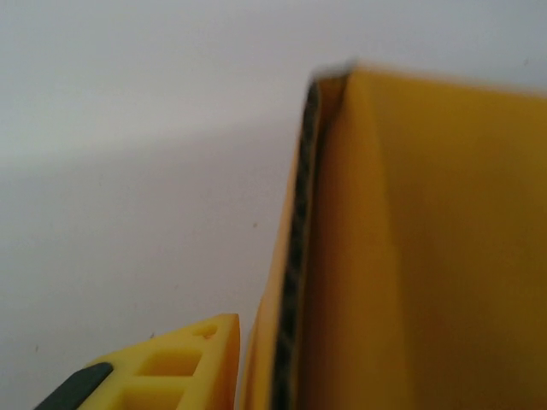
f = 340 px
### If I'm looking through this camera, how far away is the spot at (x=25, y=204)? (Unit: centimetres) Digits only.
13.6

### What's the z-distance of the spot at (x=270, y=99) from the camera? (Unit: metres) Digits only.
0.190

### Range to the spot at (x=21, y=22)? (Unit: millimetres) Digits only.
205

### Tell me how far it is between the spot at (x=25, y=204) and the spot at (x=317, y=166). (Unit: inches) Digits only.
4.8

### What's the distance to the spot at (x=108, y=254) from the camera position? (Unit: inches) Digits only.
5.0

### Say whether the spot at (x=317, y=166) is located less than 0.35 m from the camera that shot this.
yes

